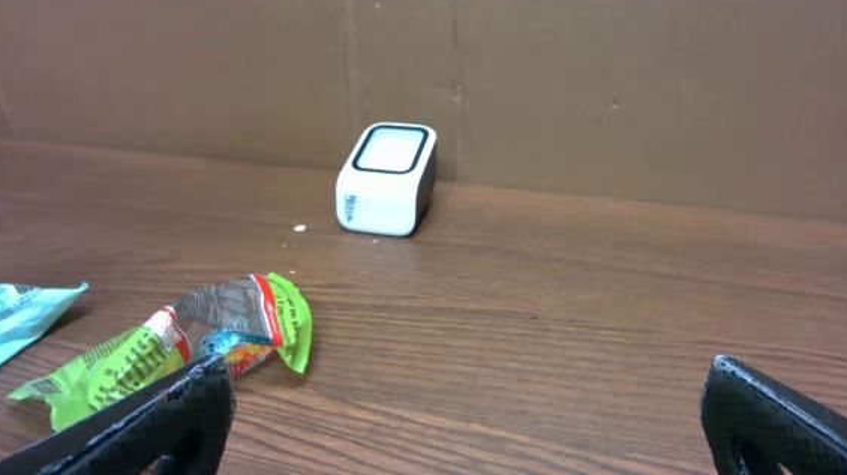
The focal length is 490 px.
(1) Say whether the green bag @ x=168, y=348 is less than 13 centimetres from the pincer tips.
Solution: No
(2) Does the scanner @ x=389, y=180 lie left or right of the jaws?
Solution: Left for the scanner @ x=389, y=180.
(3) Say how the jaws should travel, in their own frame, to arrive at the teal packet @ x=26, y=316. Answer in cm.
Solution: It's 33.5 centimetres left, 16.0 centimetres down and 22.3 centimetres forward in the gripper's frame.
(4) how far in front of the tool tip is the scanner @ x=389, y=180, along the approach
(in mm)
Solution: 402 millimetres or so.
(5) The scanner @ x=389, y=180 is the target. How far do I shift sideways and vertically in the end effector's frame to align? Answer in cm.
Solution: In the end effector's frame, pointing the fingers straight at the scanner @ x=389, y=180 calls for a shift of 8.2 centimetres left and 11.9 centimetres down.
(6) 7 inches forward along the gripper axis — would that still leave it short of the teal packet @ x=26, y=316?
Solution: Yes
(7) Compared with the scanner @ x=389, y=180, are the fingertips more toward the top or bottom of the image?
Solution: The fingertips are nearer the bottom of the image than the scanner @ x=389, y=180.
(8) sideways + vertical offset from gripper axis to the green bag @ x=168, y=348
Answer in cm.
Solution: To line the gripper up with the green bag @ x=168, y=348 in its own frame, it should move 17.7 centimetres left and 12.6 centimetres down.
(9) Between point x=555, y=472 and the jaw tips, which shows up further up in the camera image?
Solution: The jaw tips are further up in the camera image.
